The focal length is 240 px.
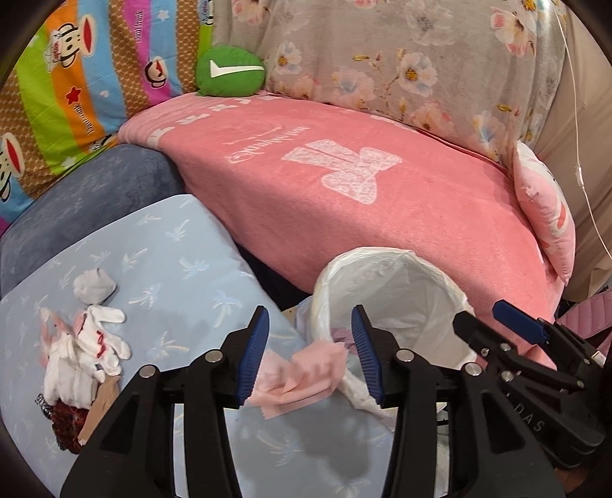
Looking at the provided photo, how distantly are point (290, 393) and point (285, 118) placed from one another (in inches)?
28.36

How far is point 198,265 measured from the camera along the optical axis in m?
0.309

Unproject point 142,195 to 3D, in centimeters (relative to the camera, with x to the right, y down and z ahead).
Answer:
(-48.5, -16.0, 53.5)

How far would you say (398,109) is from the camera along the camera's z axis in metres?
0.755

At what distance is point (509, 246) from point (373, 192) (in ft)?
1.067

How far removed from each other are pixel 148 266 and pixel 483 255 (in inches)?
21.92

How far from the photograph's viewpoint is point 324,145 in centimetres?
52.7

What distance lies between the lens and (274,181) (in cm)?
41.0

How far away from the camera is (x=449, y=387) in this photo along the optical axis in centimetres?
6.2

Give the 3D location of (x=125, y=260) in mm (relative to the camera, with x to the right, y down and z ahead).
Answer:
(-299, 15, 291)

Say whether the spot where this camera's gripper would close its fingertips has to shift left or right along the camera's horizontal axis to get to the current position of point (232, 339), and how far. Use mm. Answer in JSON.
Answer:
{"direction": "left", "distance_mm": 33}

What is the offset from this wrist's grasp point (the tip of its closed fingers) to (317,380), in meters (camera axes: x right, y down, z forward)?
(0.006, 0.093, 0.077)

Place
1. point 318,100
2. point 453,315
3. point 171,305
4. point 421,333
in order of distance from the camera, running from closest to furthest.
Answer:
1. point 171,305
2. point 453,315
3. point 421,333
4. point 318,100

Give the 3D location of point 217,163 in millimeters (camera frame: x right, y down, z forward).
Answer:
(-203, -189, 455)

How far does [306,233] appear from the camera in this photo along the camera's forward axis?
0.427 meters

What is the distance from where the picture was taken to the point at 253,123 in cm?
60.9

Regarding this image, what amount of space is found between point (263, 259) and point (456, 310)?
417mm

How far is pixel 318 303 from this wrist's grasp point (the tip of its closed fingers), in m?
0.140

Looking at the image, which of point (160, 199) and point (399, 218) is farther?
point (160, 199)

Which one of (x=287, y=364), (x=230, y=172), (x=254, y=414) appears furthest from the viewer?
(x=230, y=172)

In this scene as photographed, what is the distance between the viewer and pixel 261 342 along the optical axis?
102mm

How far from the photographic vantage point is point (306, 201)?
0.395 meters

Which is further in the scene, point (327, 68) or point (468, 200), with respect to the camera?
point (327, 68)

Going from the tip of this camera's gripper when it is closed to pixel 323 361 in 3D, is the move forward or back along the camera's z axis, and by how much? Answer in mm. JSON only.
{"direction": "forward", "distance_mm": 87}

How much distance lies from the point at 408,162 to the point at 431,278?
1.088ft

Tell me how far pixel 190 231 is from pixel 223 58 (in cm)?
98.3

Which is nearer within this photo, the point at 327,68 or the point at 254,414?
the point at 254,414
